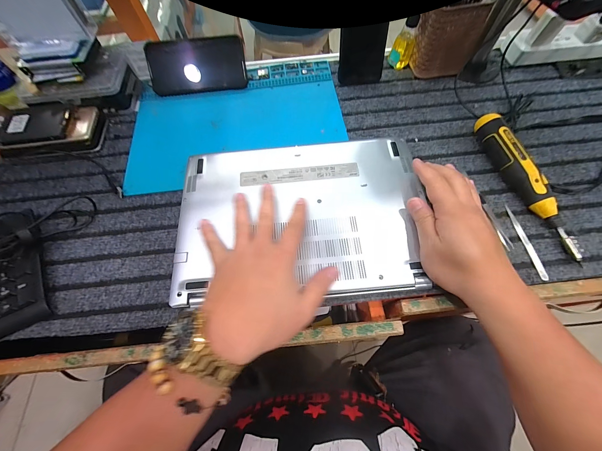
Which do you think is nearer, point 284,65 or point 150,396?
point 150,396

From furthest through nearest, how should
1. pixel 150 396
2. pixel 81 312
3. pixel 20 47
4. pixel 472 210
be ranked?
pixel 20 47 > pixel 81 312 > pixel 472 210 > pixel 150 396

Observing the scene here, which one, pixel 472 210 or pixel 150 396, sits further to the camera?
pixel 472 210

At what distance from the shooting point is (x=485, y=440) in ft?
1.227

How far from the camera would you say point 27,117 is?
397 millimetres

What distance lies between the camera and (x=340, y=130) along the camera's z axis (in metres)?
0.404

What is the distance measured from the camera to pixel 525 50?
1.409ft

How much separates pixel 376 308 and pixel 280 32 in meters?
1.177

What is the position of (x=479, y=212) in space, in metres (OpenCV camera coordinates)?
(0.195, -0.014, 0.277)

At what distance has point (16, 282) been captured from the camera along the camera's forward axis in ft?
1.016

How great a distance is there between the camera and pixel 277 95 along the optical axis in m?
0.442

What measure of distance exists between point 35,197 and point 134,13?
32.3 cm

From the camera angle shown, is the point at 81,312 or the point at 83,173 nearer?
the point at 81,312

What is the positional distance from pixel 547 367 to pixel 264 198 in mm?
319

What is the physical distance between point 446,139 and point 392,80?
0.151 meters

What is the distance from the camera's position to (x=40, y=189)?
1.255ft

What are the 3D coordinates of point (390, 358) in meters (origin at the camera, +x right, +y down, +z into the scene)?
(0.171, 0.254, 0.483)

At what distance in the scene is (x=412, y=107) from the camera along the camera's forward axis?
0.424 metres

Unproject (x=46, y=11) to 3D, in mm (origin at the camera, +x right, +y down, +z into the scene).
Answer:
(-346, -291, 344)

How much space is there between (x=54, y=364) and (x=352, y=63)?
59.0cm

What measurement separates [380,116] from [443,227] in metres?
0.236

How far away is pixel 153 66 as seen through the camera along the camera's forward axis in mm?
430

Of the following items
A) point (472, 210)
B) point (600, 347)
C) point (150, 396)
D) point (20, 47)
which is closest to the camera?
point (150, 396)
